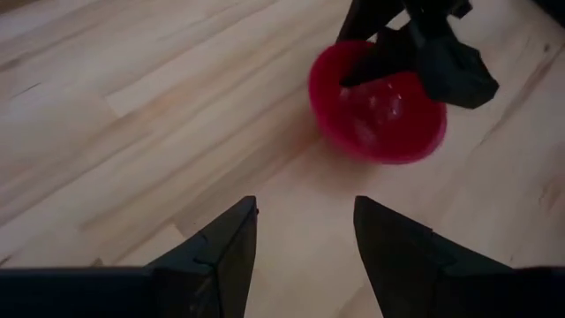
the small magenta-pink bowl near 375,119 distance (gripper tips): 18.2 centimetres
